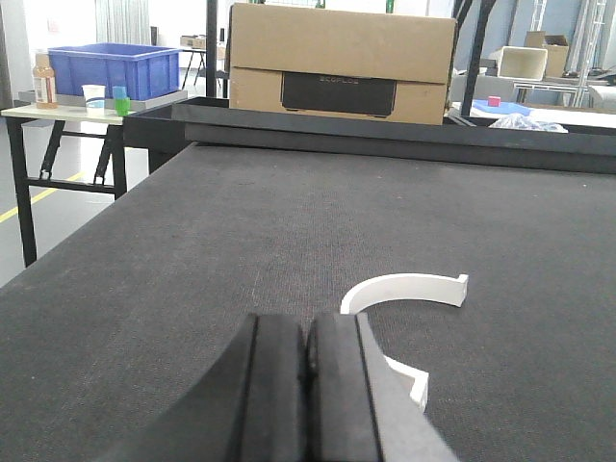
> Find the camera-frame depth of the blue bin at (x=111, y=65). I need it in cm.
Maybe 149.5 centimeters.
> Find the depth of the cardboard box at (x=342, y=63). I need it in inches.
The cardboard box at (x=342, y=63) sits about 38.2 inches away.
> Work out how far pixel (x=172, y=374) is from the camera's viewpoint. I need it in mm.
Close to 334 millimeters.
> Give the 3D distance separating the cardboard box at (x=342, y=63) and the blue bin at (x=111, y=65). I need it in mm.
I get 866 millimeters.
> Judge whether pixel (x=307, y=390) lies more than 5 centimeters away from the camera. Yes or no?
yes
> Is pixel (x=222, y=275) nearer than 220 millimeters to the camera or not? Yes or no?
no
